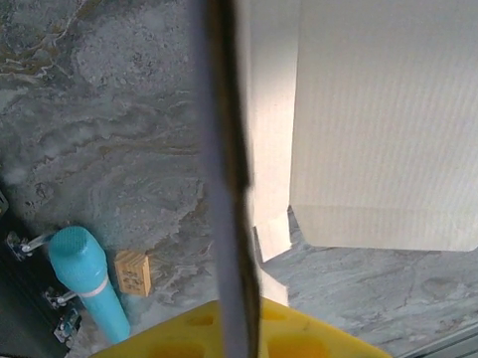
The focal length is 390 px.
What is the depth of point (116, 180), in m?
0.308
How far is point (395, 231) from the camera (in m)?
0.296
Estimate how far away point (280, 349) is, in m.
0.072
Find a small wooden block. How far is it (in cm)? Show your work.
Pixel: (132, 265)
Edge pixels: (116, 273), (149, 273)
Size in pixels = 149 - 116 = 33 px
Physical size ~ 3.3 cm
Distance = focal length * physical size / size in pixels = 390 * 3.3 / 33 = 39.0 cm
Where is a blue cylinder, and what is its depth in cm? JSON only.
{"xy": [77, 256], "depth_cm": 33.0}
